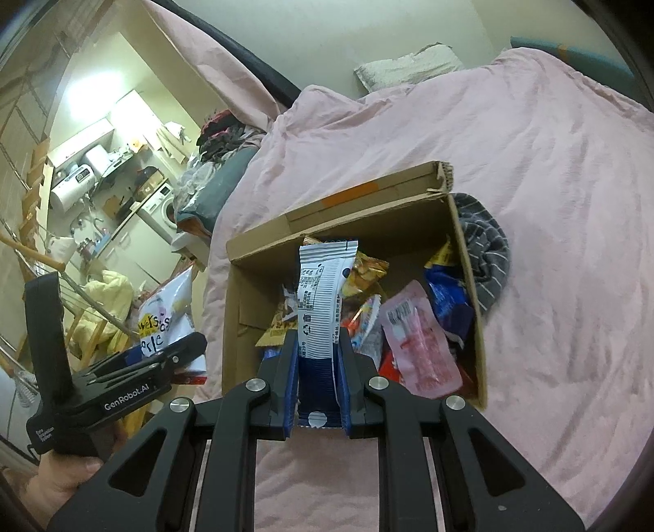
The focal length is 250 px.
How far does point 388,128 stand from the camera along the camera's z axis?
0.697 meters

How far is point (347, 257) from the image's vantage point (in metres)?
0.117

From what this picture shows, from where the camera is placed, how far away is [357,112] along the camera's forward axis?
0.809 m

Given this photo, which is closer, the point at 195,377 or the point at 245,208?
the point at 195,377

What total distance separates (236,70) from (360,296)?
1152 mm

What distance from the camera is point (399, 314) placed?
0.771 ft

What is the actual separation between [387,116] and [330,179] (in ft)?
1.301

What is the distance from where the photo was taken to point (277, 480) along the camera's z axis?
0.766 ft

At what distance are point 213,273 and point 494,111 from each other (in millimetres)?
827

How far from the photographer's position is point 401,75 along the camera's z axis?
988 mm

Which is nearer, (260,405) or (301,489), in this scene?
(260,405)

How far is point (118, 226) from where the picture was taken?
2.102m

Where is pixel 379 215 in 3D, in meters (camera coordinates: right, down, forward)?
(0.060, -0.054, 0.229)

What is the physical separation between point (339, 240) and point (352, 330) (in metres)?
0.098

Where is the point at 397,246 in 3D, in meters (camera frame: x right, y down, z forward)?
(0.096, -0.031, 0.288)

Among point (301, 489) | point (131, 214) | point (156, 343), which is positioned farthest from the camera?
point (131, 214)

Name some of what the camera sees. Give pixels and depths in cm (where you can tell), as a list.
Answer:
- grey striped cloth (487, 254): 24.9 cm
- cardboard box (262, 246)
- pillow (409, 66): 97.3 cm
- pink pouch (413, 340): 21.6 cm

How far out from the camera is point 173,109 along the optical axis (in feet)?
7.757
